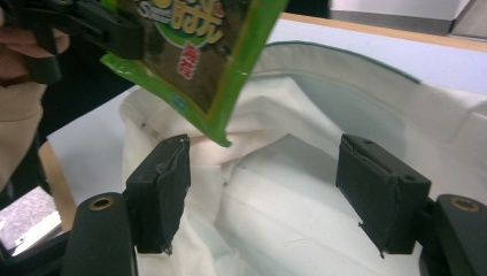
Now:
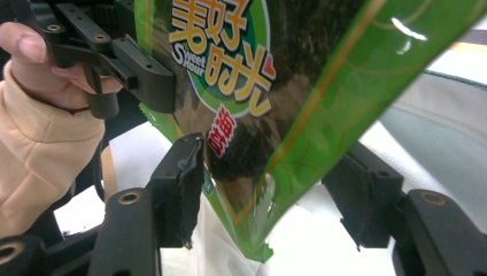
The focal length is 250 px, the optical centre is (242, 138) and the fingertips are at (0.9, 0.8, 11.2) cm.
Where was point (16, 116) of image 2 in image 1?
out of view
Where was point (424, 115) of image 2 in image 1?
[327, 80]
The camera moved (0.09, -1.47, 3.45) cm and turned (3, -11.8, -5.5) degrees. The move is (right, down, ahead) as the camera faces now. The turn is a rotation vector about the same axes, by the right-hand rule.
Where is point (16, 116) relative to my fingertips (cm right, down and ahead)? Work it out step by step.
In image 1: out of view, so can't triangulate
Depth ≈ 23.7 cm
Right of the camera ≈ -21.6 cm
Down from the camera ≈ -2.1 cm
Offset = (right, down, depth) − fingertips = (-21.6, -2.1, 23.7) − (0.9, 0.8, 11.2) = (-22.5, -2.9, 12.5) cm
Would the fingertips close on that exact spot? no
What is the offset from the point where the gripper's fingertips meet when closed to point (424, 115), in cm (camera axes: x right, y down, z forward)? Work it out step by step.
In image 1: (327, 80)
Lens distortion: small
With the camera's turn undone = (327, 80) rotated by (-3, 11.8, 5.5) degrees = (394, 100)
Shift in x = 394 − 424 = -30 px
Pixels from centre = 394 − 242 = 152 px
Depth = (focal length × move right − pixels from centre × move ahead) ÷ shift = (250 × 0.09 − 152 × 3.45) ÷ (-30) = (22.5 − 524.4) ÷ (-30) = -501.9 ÷ (-30) = 16.7 cm
Right of the camera = (x − centre x) × depth ÷ focal length = (424 − 242) × 16.7 ÷ 250 = 12.2 cm
Down from the camera = (y − centre y) × depth ÷ focal length = (115 − 138) × 16.7 ÷ 250 = -1.5 cm
Offset = (right, down, depth) − fingertips = (12.2, -1.5, 16.7) − (0.9, 0.8, 11.2) = (11.3, -2.3, 5.5) cm
Would the fingertips close on that exact spot? no
